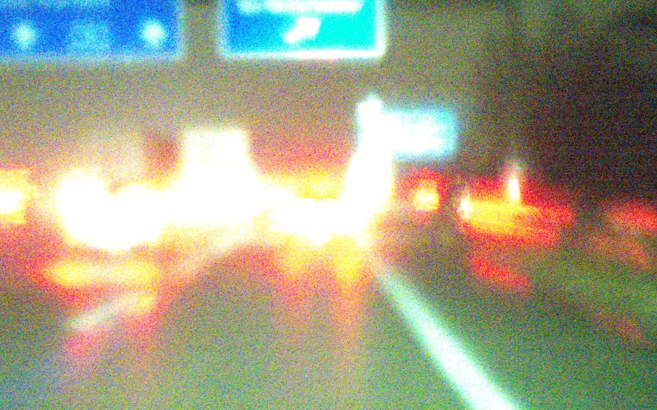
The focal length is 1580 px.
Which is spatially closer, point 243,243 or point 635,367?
point 635,367

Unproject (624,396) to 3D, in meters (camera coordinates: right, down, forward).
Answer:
(2.20, 1.41, 11.75)

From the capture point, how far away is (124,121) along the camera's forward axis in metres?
46.2

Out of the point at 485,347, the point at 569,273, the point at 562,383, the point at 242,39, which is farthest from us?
the point at 242,39

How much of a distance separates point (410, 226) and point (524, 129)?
4.37m

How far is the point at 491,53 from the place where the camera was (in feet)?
150

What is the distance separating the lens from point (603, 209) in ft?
90.6

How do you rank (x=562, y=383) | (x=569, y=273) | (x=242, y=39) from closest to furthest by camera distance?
(x=562, y=383) < (x=569, y=273) < (x=242, y=39)

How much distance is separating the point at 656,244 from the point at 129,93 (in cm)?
2702

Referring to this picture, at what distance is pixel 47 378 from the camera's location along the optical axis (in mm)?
46318

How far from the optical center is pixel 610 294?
2271cm

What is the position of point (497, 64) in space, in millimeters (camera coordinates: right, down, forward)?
(4905, -4063, 45997)

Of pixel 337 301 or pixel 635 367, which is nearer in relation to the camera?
pixel 635 367

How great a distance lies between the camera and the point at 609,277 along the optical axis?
23520mm

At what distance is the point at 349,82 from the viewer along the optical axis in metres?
46.1

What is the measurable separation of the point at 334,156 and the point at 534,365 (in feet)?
108

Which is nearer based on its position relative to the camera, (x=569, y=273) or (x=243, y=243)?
(x=569, y=273)

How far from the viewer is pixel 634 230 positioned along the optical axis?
2655 centimetres

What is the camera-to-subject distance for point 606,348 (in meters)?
15.5

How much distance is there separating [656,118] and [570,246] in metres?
13.0

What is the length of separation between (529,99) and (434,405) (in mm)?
35700

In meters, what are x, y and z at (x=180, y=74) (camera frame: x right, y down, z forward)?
(-4.29, -3.78, 46.05)

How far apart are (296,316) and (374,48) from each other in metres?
8.09
